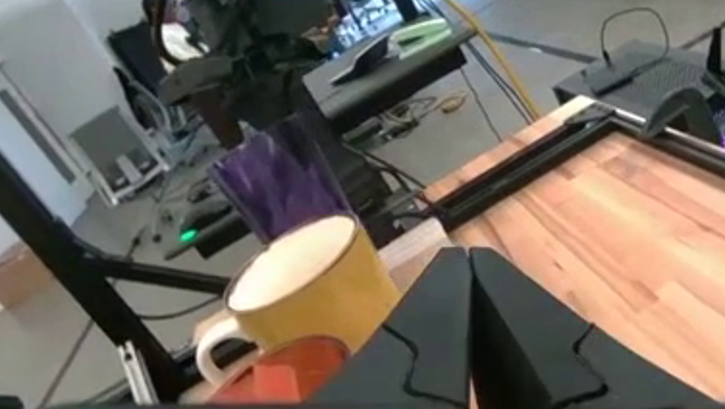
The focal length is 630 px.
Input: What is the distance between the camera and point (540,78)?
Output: Roughly 356.3 cm from the viewpoint.
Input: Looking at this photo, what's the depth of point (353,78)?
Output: It's about 132.6 cm away.
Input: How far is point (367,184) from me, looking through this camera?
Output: Somewhere near 86.4 cm.
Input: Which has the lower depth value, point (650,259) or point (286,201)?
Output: Point (286,201) is in front.
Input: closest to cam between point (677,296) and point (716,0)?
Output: It's point (677,296).
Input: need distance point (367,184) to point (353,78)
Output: Somewhere around 52.2 cm.
